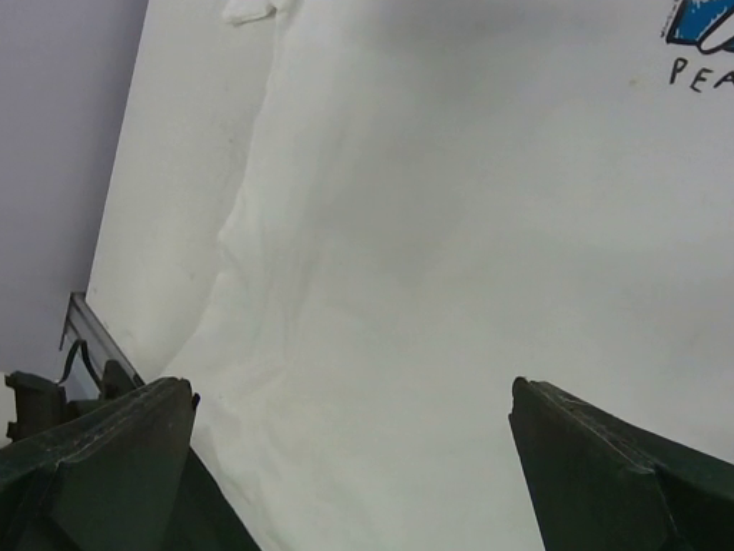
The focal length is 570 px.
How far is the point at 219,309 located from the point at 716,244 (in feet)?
1.241

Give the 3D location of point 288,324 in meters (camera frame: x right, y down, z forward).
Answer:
(-0.057, 0.036, 0.409)

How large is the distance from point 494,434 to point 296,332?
0.173m

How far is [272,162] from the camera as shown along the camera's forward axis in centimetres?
44.8

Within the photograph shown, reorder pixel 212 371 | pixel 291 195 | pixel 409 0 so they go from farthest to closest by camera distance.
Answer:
pixel 212 371 → pixel 291 195 → pixel 409 0

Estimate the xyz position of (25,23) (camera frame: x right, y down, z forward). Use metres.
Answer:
(-0.404, -0.297, 0.659)

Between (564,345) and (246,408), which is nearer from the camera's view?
(564,345)

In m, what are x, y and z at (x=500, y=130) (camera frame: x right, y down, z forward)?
(0.068, -0.074, 0.292)

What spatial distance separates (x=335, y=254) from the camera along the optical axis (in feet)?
1.241

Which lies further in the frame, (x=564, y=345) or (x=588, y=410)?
(x=564, y=345)

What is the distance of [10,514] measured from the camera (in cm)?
7.6

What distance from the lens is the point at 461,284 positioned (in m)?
0.300

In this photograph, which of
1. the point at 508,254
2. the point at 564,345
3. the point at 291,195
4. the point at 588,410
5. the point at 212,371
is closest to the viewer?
the point at 588,410

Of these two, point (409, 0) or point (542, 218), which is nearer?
point (542, 218)

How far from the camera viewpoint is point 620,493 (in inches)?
3.48

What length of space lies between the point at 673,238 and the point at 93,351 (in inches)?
26.77

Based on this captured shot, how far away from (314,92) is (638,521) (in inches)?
15.07

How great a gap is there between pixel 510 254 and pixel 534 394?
15.8cm

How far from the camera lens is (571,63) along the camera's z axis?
0.874ft

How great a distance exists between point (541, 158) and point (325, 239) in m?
0.164

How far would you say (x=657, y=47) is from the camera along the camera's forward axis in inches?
9.39

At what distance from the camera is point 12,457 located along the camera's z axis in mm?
87

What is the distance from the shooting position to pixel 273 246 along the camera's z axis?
0.434 meters
